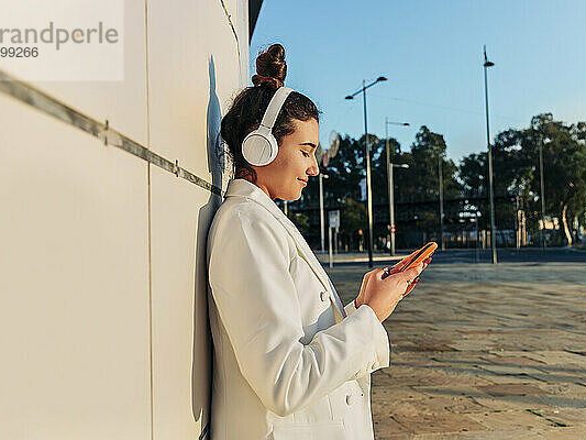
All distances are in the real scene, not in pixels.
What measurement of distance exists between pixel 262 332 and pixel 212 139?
0.85 metres

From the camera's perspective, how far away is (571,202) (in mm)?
65684

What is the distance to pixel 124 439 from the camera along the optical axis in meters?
1.01

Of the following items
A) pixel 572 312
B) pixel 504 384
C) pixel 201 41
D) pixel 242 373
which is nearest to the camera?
pixel 242 373

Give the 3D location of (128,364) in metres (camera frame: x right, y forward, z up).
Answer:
(-0.24, 1.03, -0.21)

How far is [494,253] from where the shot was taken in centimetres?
3066

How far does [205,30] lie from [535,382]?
16.5 ft

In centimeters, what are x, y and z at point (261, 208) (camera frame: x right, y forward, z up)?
(-8, 176, 3)

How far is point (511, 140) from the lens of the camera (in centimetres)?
6990

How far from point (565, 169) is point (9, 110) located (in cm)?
6836

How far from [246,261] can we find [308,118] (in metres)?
0.67

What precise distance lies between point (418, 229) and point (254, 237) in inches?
3087

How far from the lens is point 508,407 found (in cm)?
513

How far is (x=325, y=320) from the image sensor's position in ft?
5.81

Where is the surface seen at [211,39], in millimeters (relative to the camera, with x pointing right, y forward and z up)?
(-247, 2135, 549)

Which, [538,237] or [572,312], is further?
[538,237]

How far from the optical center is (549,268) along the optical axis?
25.4 metres

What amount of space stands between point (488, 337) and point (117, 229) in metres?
8.27

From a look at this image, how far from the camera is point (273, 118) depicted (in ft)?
6.48

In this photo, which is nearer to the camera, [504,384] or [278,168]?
[278,168]

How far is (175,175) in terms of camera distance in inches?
57.8

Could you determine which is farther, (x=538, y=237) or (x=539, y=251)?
(x=538, y=237)

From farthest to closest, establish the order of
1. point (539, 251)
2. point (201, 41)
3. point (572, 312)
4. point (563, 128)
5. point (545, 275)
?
point (563, 128)
point (539, 251)
point (545, 275)
point (572, 312)
point (201, 41)
